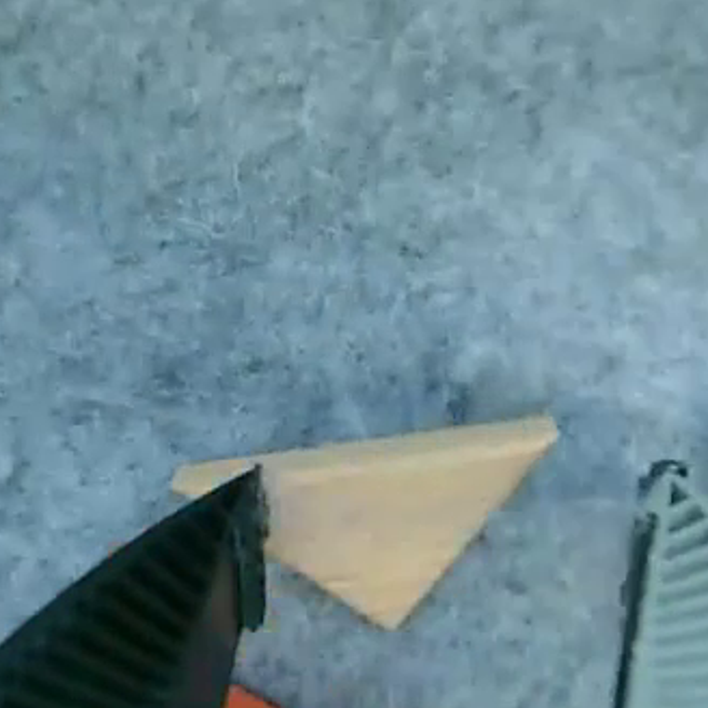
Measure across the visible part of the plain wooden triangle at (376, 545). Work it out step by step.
True span ≈ 2.5 cm
Edges: (362, 441), (388, 630)
Span in pixels = √((388 − 362)² + (630 − 441)²) = 191 px
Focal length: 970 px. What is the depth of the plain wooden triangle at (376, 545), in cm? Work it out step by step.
Depth = focal length × true span ÷ span in pixels = 970 × 2.5 ÷ 191 = 12.7 cm
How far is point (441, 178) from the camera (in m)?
0.118
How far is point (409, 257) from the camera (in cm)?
12.1
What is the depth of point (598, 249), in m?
0.119
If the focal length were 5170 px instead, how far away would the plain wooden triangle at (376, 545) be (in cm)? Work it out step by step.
Depth = focal length × true span ÷ span in pixels = 5170 × 2.5 ÷ 191 = 67.7 cm
